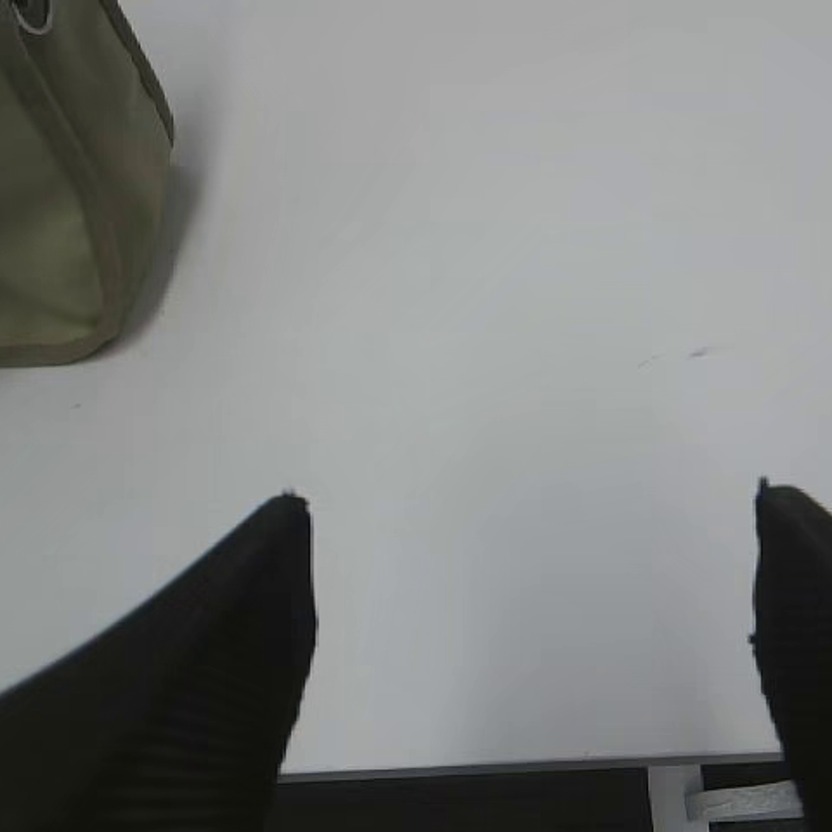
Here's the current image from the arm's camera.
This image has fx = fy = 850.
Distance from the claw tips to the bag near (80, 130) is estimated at 358 mm.
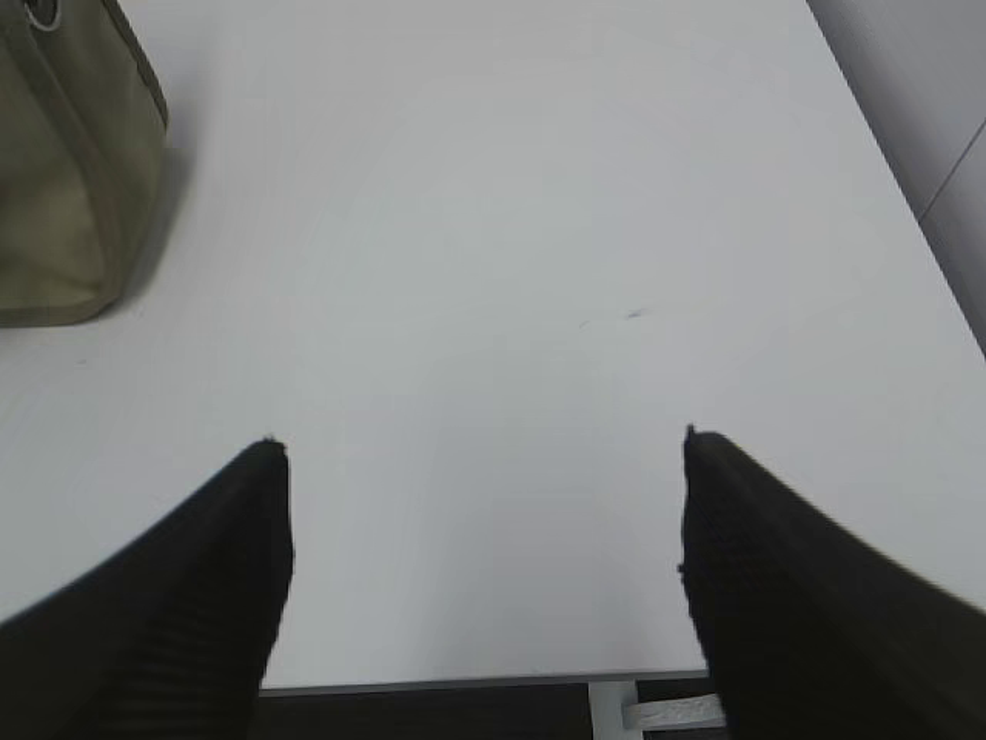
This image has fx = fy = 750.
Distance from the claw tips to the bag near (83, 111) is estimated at 358 mm.
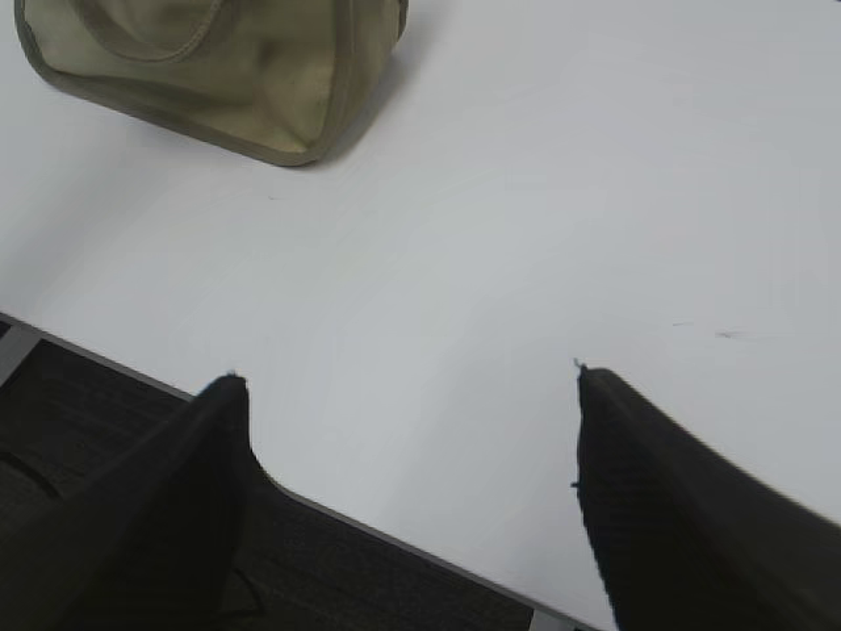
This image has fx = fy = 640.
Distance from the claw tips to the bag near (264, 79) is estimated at 360 mm.
